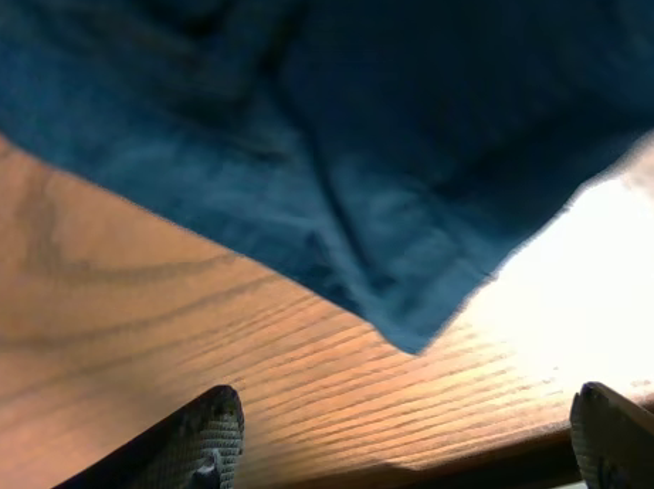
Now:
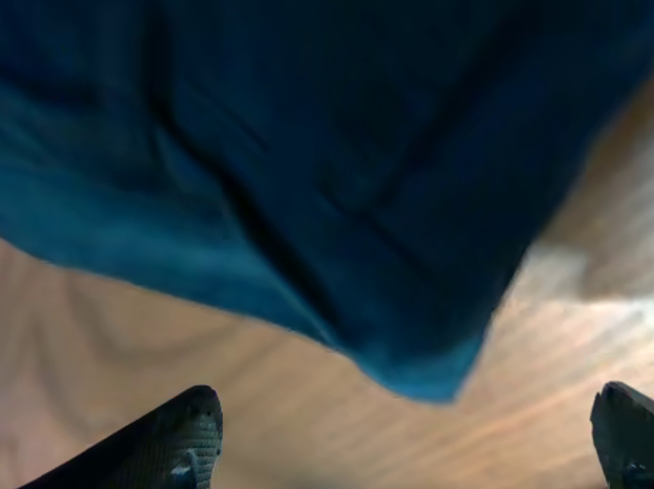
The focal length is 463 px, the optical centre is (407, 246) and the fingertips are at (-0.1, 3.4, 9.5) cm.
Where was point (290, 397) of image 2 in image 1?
[240, 337]
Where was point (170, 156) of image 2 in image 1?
[262, 105]
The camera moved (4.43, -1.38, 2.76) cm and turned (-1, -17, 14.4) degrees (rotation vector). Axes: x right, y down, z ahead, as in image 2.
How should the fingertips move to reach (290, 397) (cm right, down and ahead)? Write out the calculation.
In image 1: (240, 337)
Lens distortion: small
Corrected for the turn = (240, 337) rotated by (1, 17, -14.4) degrees = (408, 344)
Parallax in x = 408 - 290 = 118 px
Pixels from centre = 408 - 407 = 1 px
Depth = (focal length * move right - pixels from centre * move ahead) / parallax = (463 * 4.43 - 1 * 2.76) / 118 = (2051.09 - 2.76) / 118 = 2048.33 / 118 = 17.4 cm
Right of the camera = (x - centre x) * depth / focal length = (290 - 407) * 17.4 / 463 = -4.4 cm
Down from the camera = (y - centre y) * depth / focal length = (397 - 246) * 17.4 / 463 = 5.7 cm
Offset = (right, down, depth) - fingertips = (-4.4, 5.7, 17.4) - (-0.1, 3.4, 9.5) = (-4.3, 2.3, 7.9) cm
Is that point where the fingertips would close? no
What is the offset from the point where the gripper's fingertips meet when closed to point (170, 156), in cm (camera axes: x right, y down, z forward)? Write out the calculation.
In image 1: (262, 105)
Lens distortion: small
Corrected for the turn = (262, 105) rotated by (1, 17, -14.4) degrees = (373, 126)
Parallax in x = 373 - 170 = 203 px
Pixels from centre = 373 - 407 = -34 px
Depth = (focal length * move right - pixels from centre * move ahead) / parallax = (463 * 4.43 - (-34) * 2.76) / 203 = (2051.09 - (-93.84)) / 203 = 2144.93 / 203 = 10.6 cm
Right of the camera = (x - centre x) * depth / focal length = (170 - 407) * 10.6 / 463 = -5.4 cm
Down from the camera = (y - centre y) * depth / focal length = (156 - 246) * 10.6 / 463 = -2.1 cm
Offset = (right, down, depth) - fingertips = (-5.4, -2.1, 10.6) - (-0.1, 3.4, 9.5) = (-5.3, -5.5, 1.1) cm
Is that point where the fingertips would close? no
